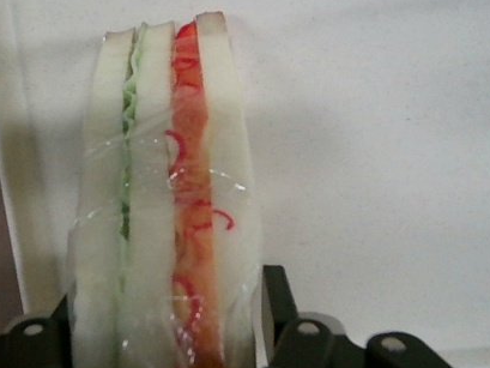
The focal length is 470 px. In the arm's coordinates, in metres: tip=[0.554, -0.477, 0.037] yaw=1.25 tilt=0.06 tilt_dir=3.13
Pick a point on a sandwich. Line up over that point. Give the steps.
Sandwich: pixel (164, 237)
Going straight down, the gripper lands at: (186, 284)
Offset right in the image ≈ -0.002 m
Offset up in the image ≈ 0.030 m
Image right, in the arm's axes = (cos(yaw), sin(yaw)) = (cos(1.25), sin(1.25)) = (0.315, 0.949)
Image up, in the arm's axes = (-sin(yaw), cos(yaw)) = (-0.949, 0.315)
Move = offset right · image right + offset up · image up = -0.002 · (0.315, 0.949) + 0.030 · (-0.949, 0.315) = (-0.029, 0.008) m
Goal = tip + move = (0.554, -0.477) + (-0.029, 0.008) = (0.525, -0.469) m
Distance to move = √((-0.029)² + 0.008²) = 0.030 m
Lined up to begin with (within 0.02 m)? 0.030 ≥ 0.02, so no
